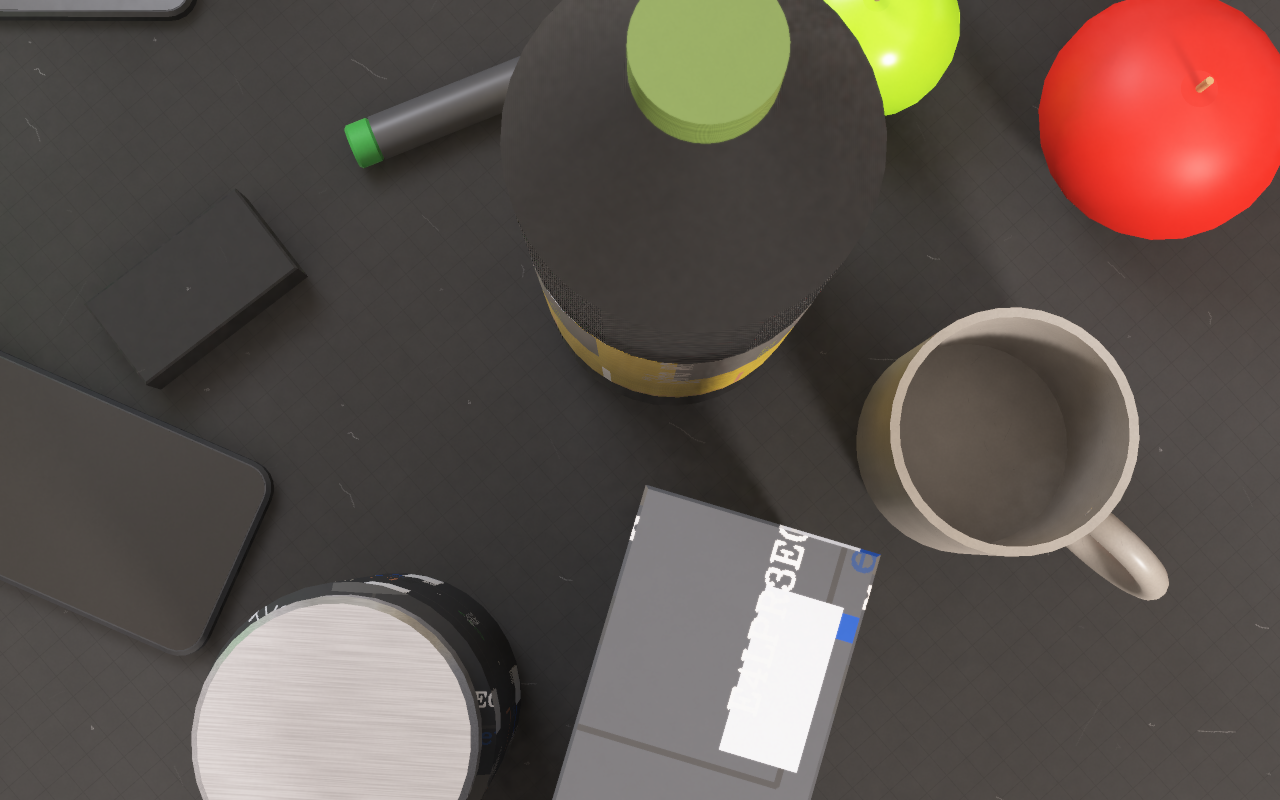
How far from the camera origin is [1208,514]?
2.065 feet

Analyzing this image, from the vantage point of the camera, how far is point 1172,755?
62.3 centimetres

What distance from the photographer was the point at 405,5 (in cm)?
64.2

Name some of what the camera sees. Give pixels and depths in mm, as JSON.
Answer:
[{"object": "marker", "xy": [430, 115], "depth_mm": 623}]

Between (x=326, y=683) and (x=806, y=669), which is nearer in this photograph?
(x=806, y=669)

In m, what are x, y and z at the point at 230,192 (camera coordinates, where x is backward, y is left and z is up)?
(-0.616, 0.142, 0.072)

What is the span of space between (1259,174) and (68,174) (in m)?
0.411

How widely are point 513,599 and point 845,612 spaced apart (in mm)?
230

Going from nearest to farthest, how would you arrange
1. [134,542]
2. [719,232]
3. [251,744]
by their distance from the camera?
[719,232]
[251,744]
[134,542]

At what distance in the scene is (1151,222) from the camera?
0.586 metres

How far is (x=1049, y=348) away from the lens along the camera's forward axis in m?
0.587

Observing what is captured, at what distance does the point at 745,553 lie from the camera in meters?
0.417

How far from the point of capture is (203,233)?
0.614 meters

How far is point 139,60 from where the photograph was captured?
25.20 inches

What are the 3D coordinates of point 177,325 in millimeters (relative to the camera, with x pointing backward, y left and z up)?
(-612, 160, 26)

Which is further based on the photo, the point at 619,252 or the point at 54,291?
the point at 54,291

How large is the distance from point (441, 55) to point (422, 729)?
0.265 m

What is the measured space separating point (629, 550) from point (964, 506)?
0.238 metres
